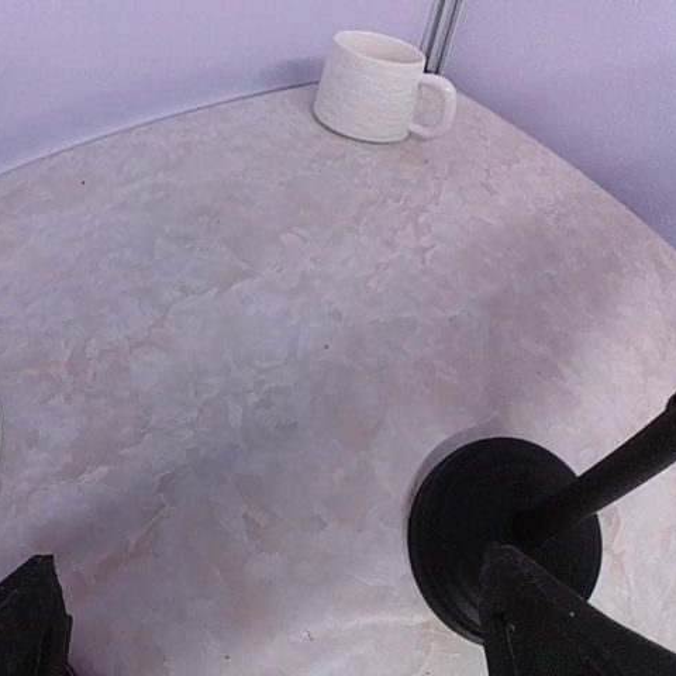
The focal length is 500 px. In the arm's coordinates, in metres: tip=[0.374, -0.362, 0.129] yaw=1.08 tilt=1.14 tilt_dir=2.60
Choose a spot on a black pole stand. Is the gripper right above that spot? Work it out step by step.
Black pole stand: pixel (500, 492)
Where the gripper would land: (244, 634)
Gap right in the picture ≈ 0.129 m
Gap up in the picture ≈ 0.060 m
Picture right, in the arm's axes = (cos(yaw), sin(yaw)) = (cos(1.08), sin(1.08)) = (0.471, 0.882)
Picture up, in the arm's axes = (-sin(yaw), cos(yaw)) = (-0.882, 0.471)
Move = gap right × picture right + gap up × picture up = 0.129 × (0.471, 0.882) + 0.060 × (-0.882, 0.471) = (0.008, 0.142) m
Target = tip + move = (0.374, -0.362) + (0.008, 0.142) = (0.382, -0.220) m
Distance to move = √(0.008² + 0.142²) = 0.142 m
Lined up (within 0.02 m)? 0.142 ≥ 0.02, so no
